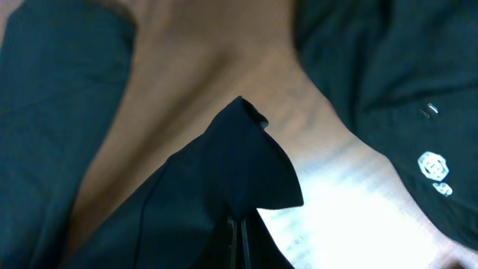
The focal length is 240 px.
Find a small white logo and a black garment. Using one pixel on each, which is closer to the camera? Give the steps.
Small white logo: pixel (432, 161), depth ≈ 21.7 cm
Black garment: pixel (389, 51), depth ≈ 19.6 cm
Comparison: 19.6 < 21.7
Answer: black garment
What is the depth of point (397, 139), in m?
0.213
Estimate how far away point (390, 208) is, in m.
0.241
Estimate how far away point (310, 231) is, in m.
0.256
